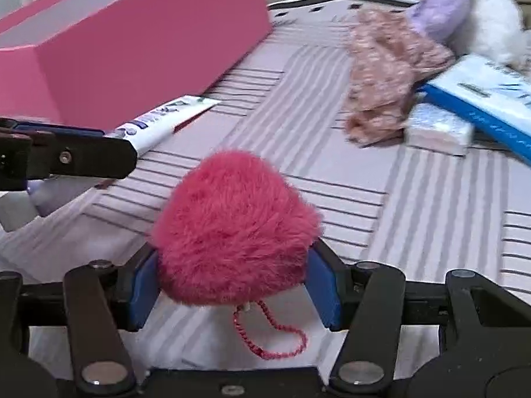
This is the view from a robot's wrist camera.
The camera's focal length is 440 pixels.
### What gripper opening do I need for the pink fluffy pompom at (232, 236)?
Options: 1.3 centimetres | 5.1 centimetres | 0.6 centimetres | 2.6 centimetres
5.1 centimetres

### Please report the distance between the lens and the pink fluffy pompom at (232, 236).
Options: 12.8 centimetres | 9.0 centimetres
12.8 centimetres

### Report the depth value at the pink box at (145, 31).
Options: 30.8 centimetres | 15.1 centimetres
30.8 centimetres

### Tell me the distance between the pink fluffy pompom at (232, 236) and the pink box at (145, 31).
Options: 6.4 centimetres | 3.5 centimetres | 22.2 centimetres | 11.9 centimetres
22.2 centimetres

